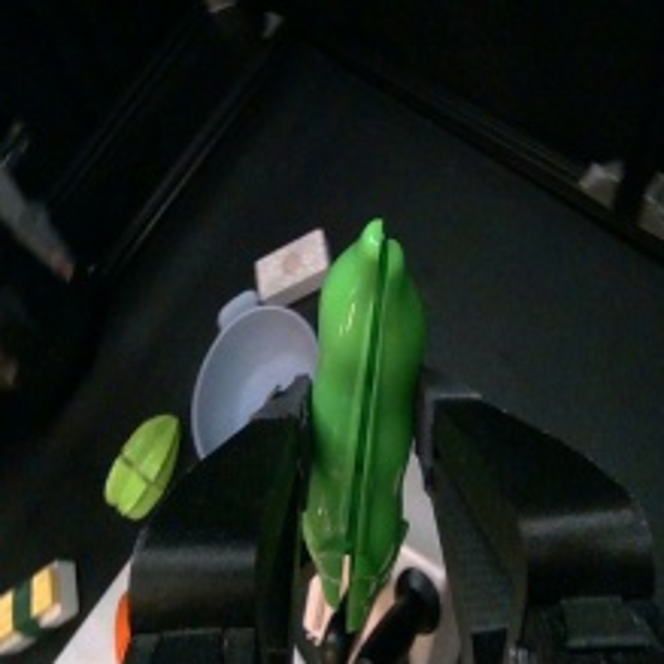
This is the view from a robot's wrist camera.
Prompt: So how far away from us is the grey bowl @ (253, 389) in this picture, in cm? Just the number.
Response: 39.1

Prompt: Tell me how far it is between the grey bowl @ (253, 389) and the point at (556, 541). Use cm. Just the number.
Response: 33.5

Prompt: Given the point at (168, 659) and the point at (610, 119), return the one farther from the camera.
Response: point at (610, 119)

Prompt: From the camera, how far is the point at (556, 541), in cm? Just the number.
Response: 7.1

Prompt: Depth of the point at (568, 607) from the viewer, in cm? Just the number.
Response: 7.0

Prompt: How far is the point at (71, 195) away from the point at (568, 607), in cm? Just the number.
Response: 62.3

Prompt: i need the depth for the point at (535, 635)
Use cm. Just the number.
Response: 7.0

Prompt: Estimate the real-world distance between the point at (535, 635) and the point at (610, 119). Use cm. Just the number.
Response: 32.0

